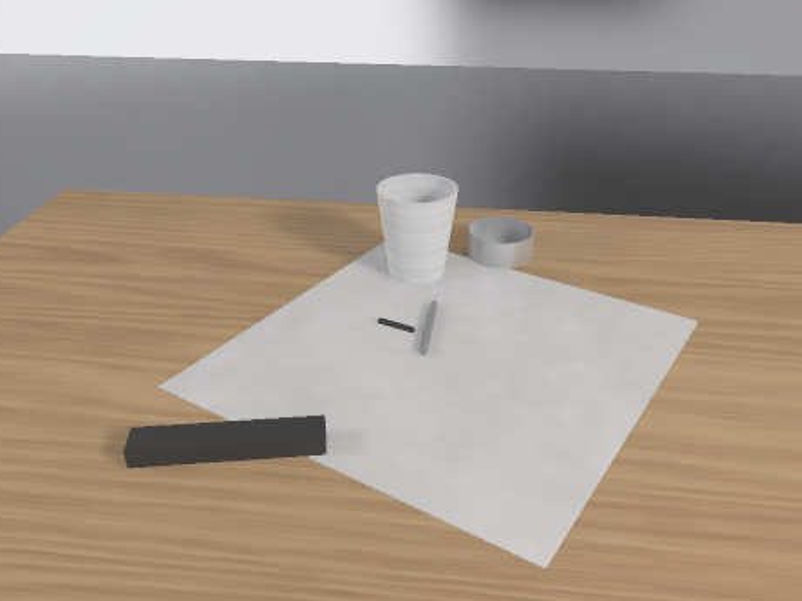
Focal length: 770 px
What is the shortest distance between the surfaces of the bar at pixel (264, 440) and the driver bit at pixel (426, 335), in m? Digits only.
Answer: 0.121
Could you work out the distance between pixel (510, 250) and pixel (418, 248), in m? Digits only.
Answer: 0.103
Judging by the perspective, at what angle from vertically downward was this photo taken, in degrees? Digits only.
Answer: 60
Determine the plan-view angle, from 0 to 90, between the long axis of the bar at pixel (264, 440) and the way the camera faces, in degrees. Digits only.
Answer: 84
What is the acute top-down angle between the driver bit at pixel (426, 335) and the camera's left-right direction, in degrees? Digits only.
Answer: 82
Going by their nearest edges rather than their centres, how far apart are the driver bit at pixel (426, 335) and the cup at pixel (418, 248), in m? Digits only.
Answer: 0.042
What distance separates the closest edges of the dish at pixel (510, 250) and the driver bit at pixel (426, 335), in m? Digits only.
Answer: 0.096
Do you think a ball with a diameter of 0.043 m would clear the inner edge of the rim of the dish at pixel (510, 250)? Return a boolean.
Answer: true
